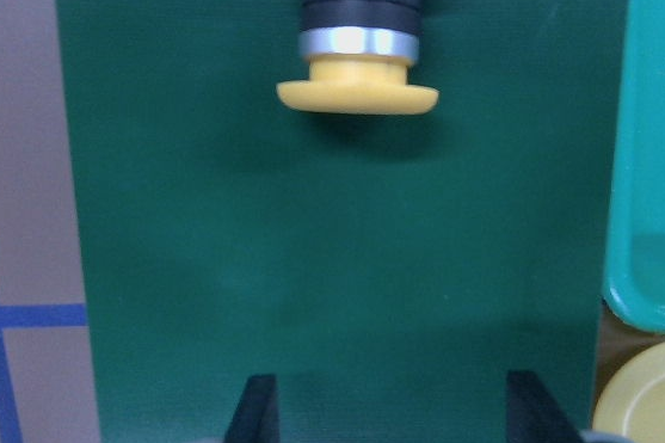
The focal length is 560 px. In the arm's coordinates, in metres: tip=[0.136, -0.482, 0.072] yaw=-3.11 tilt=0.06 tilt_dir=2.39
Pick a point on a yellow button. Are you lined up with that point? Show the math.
Yellow button: pixel (359, 94)
Going straight down, the gripper lands at: (387, 385)
Gap right in the picture ≈ -0.008 m
Gap up in the picture ≈ 0.086 m
Picture right, in the arm's axes = (cos(yaw), sin(yaw)) = (cos(-3.11), sin(-3.11)) = (-1.000, -0.032)
Picture up, in the arm's axes = (-sin(yaw), cos(yaw)) = (0.032, -1.000)
Move = gap right × picture right + gap up × picture up = -0.008 × (-1.000, -0.032) + 0.086 × (0.032, -1.000) = (0.011, -0.086) m
Goal = tip + move = (0.136, -0.482) + (0.011, -0.086) = (0.147, -0.568) m
Distance to move = √(0.011² + (-0.086)²) = 0.087 m
Lined up (within 0.02 m)? 0.087 ≥ 0.02, so no
